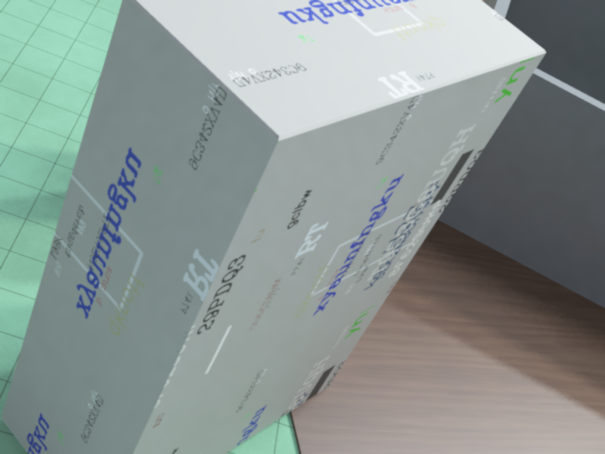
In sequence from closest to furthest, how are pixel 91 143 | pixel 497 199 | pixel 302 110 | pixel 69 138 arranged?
pixel 302 110
pixel 91 143
pixel 69 138
pixel 497 199

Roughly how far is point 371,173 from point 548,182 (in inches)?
11.80

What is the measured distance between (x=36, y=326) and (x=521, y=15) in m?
0.50

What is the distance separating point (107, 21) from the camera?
62.9 cm

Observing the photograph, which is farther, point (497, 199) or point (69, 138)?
point (497, 199)

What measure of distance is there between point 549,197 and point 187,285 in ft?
1.16

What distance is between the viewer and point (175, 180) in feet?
0.87

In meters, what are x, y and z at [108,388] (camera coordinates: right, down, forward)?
(-0.067, 0.056, 0.320)

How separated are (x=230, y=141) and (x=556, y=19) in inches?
20.63

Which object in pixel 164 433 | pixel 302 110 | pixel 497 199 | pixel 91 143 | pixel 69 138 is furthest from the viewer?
pixel 497 199

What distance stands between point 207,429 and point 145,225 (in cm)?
11.8

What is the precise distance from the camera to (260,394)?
0.39m

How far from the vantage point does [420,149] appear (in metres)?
0.31

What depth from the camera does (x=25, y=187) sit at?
1.597 feet

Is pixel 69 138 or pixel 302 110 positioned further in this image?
pixel 69 138

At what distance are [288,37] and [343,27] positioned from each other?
0.03 m

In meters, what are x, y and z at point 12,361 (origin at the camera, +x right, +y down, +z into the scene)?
(-0.128, 0.059, 0.407)

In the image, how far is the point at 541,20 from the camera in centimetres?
70.7

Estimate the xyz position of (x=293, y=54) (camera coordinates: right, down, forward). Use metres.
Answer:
(-0.003, -0.050, 0.265)

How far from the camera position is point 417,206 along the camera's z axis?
14.02 inches

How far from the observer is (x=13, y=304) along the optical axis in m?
0.43

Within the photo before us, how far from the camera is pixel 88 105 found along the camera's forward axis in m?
0.56

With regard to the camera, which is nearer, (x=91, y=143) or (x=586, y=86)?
(x=91, y=143)
